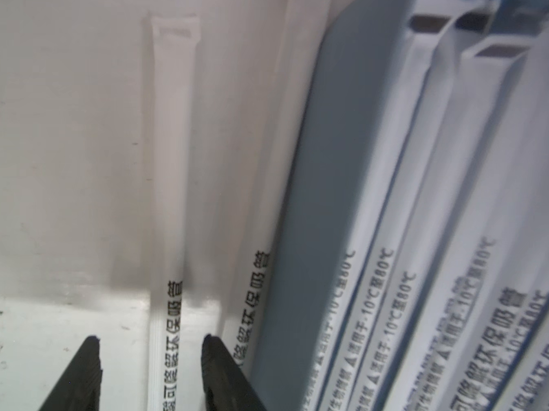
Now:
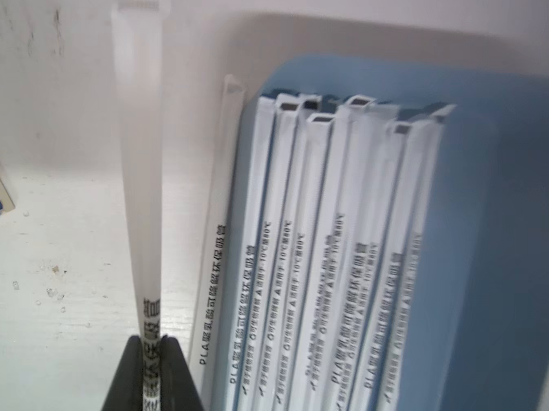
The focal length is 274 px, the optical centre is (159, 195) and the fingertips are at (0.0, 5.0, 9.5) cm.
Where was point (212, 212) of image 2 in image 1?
[252, 232]
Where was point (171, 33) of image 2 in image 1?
out of view
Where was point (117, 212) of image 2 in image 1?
[82, 223]
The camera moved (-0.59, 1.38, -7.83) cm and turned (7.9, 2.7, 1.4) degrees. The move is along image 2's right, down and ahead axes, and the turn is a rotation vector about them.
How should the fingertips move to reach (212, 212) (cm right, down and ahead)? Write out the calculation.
In image 1: (252, 232)
Lens distortion: small
Without the rotation = (252, 232) rotated by (-7.9, -2.7, -1.4) degrees = (242, 268)
Disparity in y = 268 - 212 = 56 px
Pixels from centre = 268 - 195 = 73 px
Depth = (focal length · move down - pixels from centre · move ahead) / disparity = (274 · 1.38 - 73 · (-7.83)) / 56 = (378.12 - (-571.59)) / 56 = 949.71 / 56 = 17.0 cm
Right of the camera = (x - centre x) · depth / focal length = (212 - 159) · 17.0 / 274 = 3.3 cm
Down from the camera = (y - centre y) · depth / focal length = (212 - 195) · 17.0 / 274 = 1.1 cm
Offset = (right, down, depth) - fingertips = (3.3, 1.1, 17.0) - (0.0, 5.0, 9.5) = (3.3, -3.9, 7.5) cm
Between the fingers? no
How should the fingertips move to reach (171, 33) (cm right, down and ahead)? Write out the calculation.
In image 1: out of view, so can't triangulate
Depth by eye ≈ 16.2 cm
Right of the camera ≈ 0.7 cm
Down from the camera ≈ -9.0 cm
Offset = (right, down, depth) - fingertips = (0.7, -9.0, 16.2) - (0.0, 5.0, 9.5) = (0.7, -14.0, 6.7) cm
Between the fingers? no
